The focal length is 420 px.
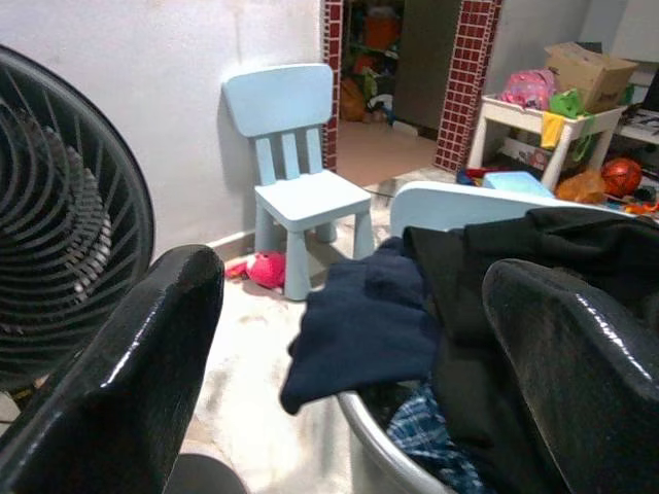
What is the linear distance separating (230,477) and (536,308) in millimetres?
935

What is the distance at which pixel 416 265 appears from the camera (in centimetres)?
40.7

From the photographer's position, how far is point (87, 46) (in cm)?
99.2

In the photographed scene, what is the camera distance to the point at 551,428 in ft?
0.252

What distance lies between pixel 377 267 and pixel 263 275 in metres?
0.980

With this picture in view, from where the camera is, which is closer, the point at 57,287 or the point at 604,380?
the point at 604,380

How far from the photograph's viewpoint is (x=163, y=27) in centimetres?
107.8

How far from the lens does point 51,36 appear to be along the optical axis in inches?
37.19

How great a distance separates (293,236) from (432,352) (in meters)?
0.932

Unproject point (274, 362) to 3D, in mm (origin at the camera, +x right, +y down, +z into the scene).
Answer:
(-156, 318, 1129)

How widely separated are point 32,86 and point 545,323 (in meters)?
0.341

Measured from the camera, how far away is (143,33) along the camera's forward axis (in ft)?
3.461

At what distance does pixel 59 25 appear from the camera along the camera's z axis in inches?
37.19

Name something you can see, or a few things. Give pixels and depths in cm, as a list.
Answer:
- grey basin (376, 443): 30.7 cm

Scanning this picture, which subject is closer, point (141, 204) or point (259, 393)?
point (141, 204)

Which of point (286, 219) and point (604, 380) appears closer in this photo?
point (604, 380)

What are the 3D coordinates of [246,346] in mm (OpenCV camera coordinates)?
(-241, 285, 1177)

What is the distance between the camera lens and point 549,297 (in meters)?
0.076
